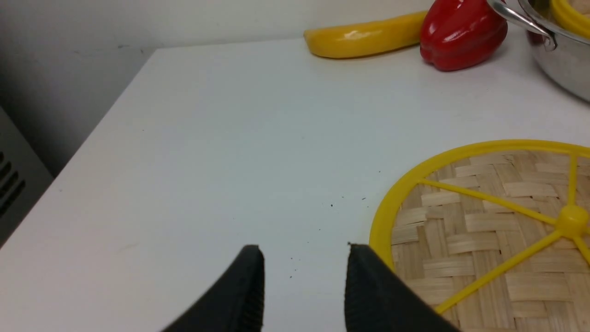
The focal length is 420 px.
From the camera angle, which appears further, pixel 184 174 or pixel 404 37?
pixel 404 37

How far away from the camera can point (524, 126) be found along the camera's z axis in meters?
0.369

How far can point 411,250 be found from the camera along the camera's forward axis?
0.261 m

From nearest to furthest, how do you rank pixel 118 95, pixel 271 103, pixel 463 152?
pixel 463 152, pixel 271 103, pixel 118 95

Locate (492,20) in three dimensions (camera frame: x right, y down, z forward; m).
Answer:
(0.197, -0.151, 0.419)

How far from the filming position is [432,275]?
244mm

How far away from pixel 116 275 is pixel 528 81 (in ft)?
1.361

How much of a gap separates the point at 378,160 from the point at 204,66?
0.939 feet

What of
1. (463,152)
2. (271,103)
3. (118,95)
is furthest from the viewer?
(118,95)

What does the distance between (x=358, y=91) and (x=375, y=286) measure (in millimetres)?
375

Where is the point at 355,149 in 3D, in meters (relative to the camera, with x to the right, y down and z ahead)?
(0.053, -0.019, 0.373)

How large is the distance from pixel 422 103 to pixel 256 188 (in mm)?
188

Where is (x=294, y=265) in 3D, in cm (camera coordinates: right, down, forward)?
(-0.2, 6.5, 28.9)

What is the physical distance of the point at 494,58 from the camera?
0.460 metres

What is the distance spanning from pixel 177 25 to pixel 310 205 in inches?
14.72

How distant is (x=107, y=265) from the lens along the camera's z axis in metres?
0.310

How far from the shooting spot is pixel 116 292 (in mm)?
291

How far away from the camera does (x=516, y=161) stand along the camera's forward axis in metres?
0.312

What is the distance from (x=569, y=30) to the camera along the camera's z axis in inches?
14.30

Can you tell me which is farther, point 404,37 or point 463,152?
point 404,37

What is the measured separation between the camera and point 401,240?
0.269 metres

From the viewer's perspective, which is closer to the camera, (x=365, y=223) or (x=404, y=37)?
(x=365, y=223)

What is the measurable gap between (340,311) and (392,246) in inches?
2.06
